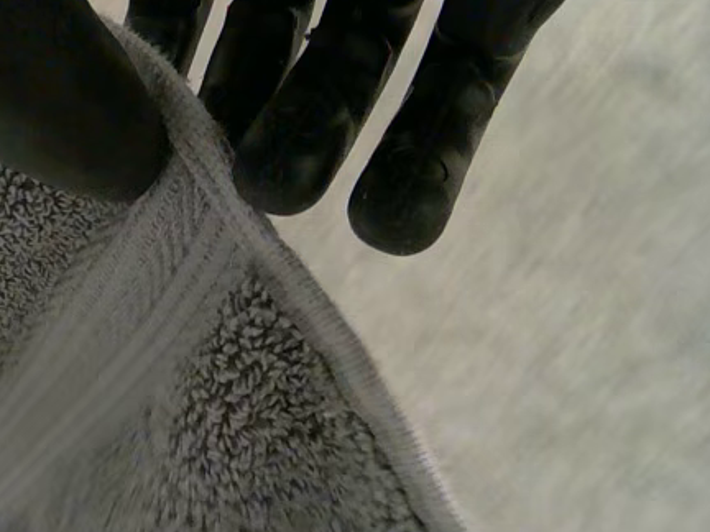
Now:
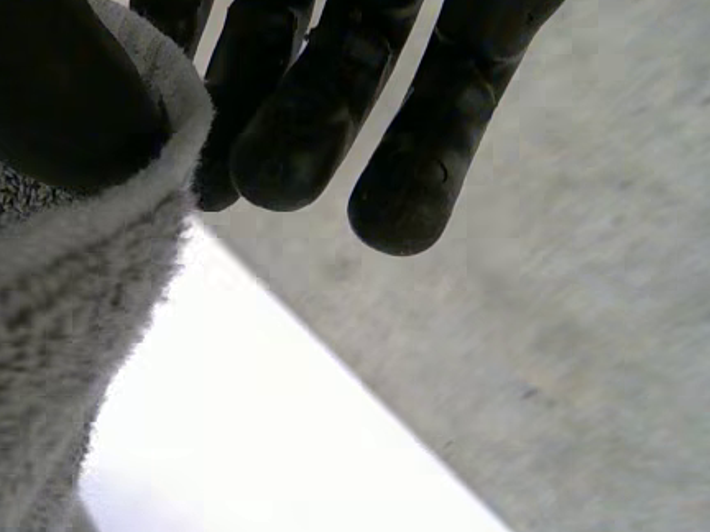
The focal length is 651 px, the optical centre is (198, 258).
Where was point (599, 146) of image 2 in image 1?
[452, 306]
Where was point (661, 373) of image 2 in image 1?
[514, 496]
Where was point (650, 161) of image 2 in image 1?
[491, 320]
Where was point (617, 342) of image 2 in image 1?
[478, 470]
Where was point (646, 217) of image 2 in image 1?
[492, 365]
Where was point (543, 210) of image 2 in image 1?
[412, 358]
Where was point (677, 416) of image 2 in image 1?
out of view
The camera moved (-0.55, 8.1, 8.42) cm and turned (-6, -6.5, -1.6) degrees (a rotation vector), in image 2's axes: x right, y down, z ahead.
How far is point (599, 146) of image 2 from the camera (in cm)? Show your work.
In image 1: (452, 306)
Lens distortion: small
Without the rotation = (452, 306) rotated by (6, 6.5, 1.6) degrees = (540, 247)
Parallax in y = 247 - 146 = 101 px
Pixels from centre = 247 - 258 = -11 px
Depth = (focal length * move down - pixels from centre * move ahead) / parallax = (651 * 8.1 - (-11) * 8.42) / 101 = (5273.1 - (-92.62)) / 101 = 5365.72 / 101 = 53.1 cm
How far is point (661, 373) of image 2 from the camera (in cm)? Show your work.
In image 1: (514, 496)
Lens distortion: too large to triangulate
Depth by eye ~ 51.7 cm
